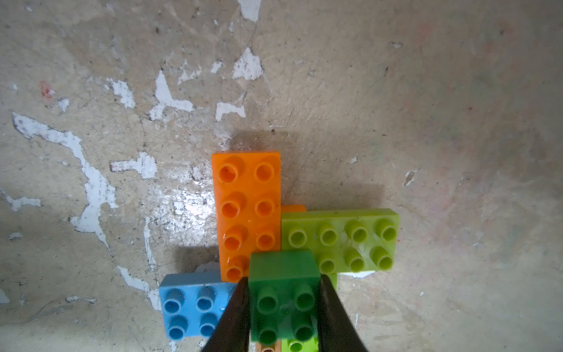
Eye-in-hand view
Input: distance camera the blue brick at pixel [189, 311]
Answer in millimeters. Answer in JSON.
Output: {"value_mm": 107}
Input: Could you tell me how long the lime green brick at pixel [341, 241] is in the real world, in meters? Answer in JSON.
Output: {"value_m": 0.061}
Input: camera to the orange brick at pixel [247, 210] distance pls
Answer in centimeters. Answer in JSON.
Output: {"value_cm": 9.6}
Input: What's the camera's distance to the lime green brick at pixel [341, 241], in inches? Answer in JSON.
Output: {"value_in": 4.1}
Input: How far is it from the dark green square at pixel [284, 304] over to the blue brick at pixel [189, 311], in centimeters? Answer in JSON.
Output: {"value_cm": 5.7}
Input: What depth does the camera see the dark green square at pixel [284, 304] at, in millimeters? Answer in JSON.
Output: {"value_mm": 87}
